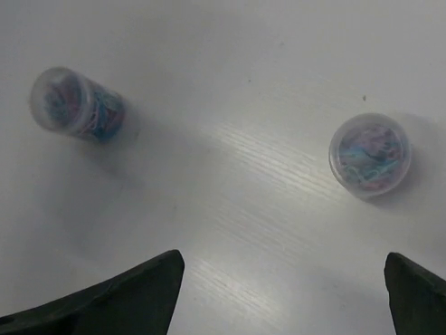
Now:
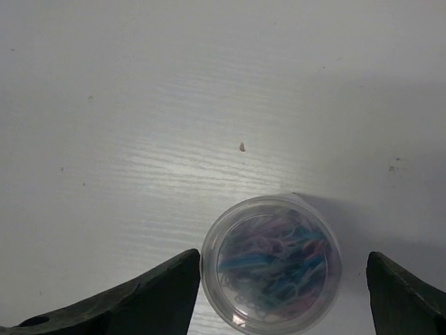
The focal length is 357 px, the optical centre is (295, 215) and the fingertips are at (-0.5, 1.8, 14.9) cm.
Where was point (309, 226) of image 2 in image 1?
[395, 139]
